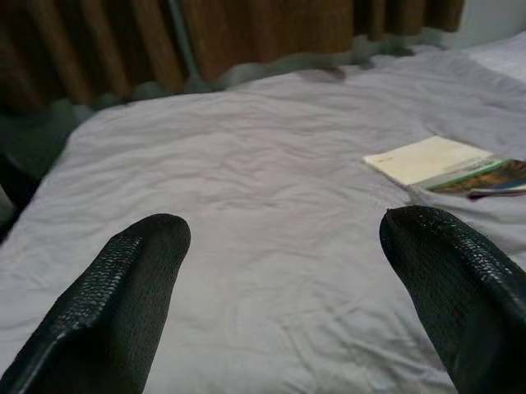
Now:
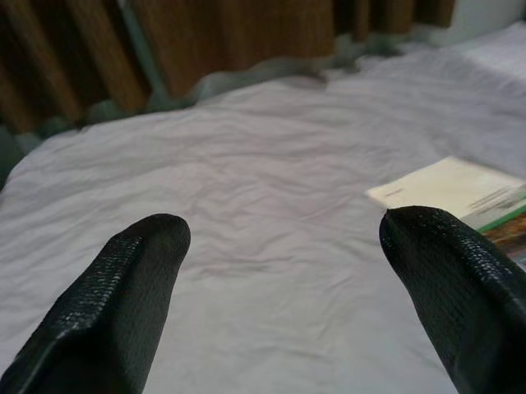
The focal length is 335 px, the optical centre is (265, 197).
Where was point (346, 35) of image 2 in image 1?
[363, 35]
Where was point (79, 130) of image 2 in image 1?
[127, 104]
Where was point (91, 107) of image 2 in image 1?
[138, 87]
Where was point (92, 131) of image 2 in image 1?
[138, 106]
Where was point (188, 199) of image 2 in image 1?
[217, 158]
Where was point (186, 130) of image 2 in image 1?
[217, 108]
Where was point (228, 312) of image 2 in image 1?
[245, 230]
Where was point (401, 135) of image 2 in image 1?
[400, 119]
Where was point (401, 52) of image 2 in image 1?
[412, 53]
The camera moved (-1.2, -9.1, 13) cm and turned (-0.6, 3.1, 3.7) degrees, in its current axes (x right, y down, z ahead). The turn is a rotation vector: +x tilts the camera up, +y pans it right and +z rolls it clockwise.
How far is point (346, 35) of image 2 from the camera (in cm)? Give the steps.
Same point in image 1: (363, 35)
Lens distortion: small
Without the rotation = (363, 35) rotated by (0.6, -3.1, -3.7) degrees = (333, 27)
Parallax in x = 333 - 346 = -13 px
Pixels from centre = 333 - 265 = 68 px
Depth = (focal length × move right - pixels from centre × move ahead) / parallax = (335 × (-1.2) - 68 × 13) / (-13) = (-402 - 884) / (-13) = -1286 / (-13) = 98.9 cm
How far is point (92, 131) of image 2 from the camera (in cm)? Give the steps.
Same point in image 1: (138, 106)
Lens distortion: small
Without the rotation = (138, 106) rotated by (0.6, -3.1, -3.7) degrees = (110, 109)
Parallax in y = 109 - 131 = -22 px
Pixels from centre = 109 - 197 = -88 px
Depth = (focal length × move down - pixels from centre × move ahead) / parallax = (335 × (-9.1) - (-88) × 13) / (-22) = (-3048.5 - (-1144)) / (-22) = -1904.5 / (-22) = 86.6 cm
